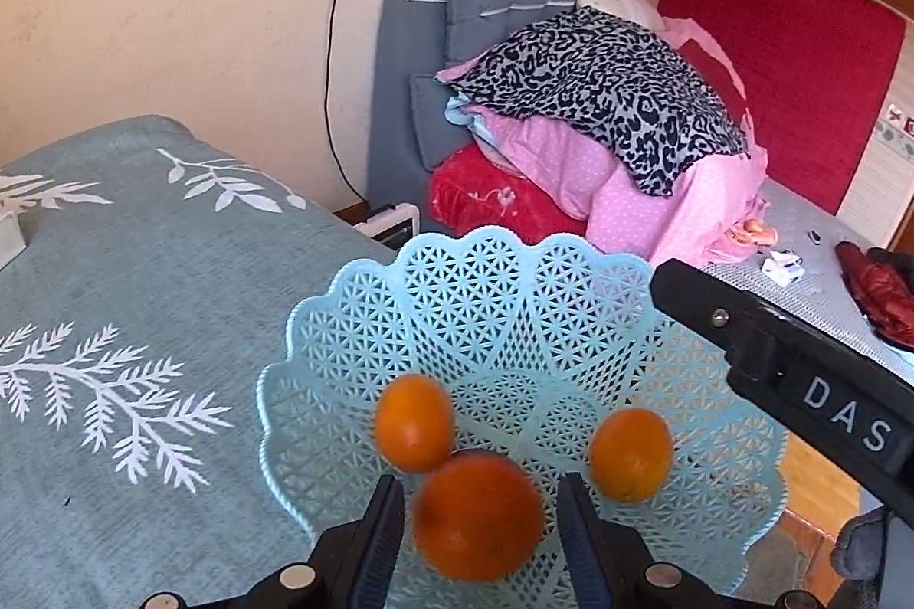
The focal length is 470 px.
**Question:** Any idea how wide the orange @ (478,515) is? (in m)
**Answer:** My estimate is 0.043 metres.

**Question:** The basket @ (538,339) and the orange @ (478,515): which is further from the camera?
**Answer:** That's the basket.

